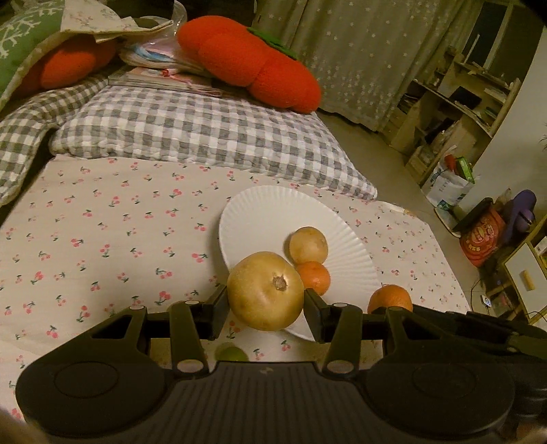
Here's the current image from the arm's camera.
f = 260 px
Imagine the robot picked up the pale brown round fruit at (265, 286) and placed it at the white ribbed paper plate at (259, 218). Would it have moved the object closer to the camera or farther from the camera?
farther
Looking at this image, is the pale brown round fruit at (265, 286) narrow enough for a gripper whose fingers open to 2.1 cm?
no
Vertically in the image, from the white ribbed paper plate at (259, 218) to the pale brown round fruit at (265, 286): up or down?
down
